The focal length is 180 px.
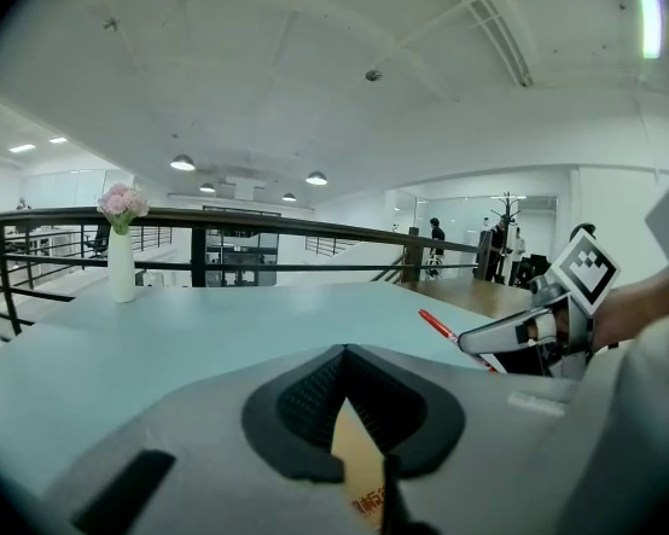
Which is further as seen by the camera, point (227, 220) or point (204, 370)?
point (227, 220)

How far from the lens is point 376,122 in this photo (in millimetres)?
3270

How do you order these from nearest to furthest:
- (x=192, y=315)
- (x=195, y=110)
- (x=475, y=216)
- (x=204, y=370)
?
(x=204, y=370) < (x=192, y=315) < (x=195, y=110) < (x=475, y=216)

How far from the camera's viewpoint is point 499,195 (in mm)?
3392

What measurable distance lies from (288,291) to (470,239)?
5050 millimetres

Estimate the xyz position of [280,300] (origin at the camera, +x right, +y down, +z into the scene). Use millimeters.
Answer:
(-168, 103, 558)

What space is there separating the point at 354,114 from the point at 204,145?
13.115ft

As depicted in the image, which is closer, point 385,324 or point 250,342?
point 250,342

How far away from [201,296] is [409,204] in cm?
565.1

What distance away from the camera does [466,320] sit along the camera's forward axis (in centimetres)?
48.6

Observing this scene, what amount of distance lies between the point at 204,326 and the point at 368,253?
9.387ft

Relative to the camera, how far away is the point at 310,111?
3.053 metres

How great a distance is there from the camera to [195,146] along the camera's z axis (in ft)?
12.113

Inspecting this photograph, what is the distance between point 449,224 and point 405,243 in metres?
4.371

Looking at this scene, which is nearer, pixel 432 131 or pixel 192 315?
pixel 192 315

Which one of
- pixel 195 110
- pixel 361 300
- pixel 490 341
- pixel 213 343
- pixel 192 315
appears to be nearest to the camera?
pixel 490 341

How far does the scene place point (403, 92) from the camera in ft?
7.655

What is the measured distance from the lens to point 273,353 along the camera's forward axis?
301mm

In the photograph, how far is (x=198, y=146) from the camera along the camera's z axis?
12.240 ft

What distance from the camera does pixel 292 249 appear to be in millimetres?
7104

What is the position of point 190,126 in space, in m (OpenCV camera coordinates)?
(-3.429, -3.256, 2.942)

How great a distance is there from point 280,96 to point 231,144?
2.157 m

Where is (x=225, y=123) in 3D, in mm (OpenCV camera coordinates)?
(-2574, -3297, 3182)
